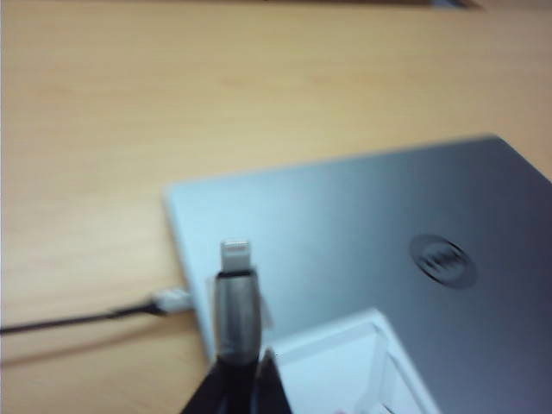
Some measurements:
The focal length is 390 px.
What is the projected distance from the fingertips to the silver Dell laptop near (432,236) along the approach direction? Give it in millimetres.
171mm
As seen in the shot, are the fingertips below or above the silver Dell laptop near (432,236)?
below
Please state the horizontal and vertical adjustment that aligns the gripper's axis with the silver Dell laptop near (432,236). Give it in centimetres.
11.4cm to the right, then 7.4cm down
